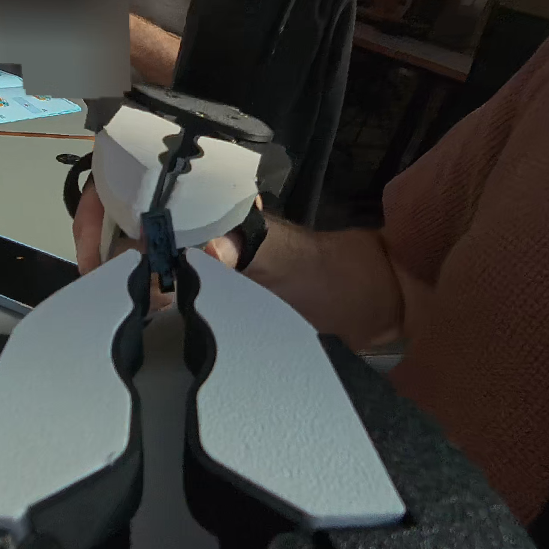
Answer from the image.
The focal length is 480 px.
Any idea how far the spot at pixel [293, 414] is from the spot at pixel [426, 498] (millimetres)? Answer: roughly 21 mm
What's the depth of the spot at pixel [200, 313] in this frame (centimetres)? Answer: roughly 10.0 cm
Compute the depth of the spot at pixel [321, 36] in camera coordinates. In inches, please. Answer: roughly 43.6 in
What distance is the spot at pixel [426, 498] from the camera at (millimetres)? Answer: roughly 71 mm
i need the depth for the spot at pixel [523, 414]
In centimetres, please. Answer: roughly 24.4 cm
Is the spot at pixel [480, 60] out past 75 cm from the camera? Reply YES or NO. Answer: YES
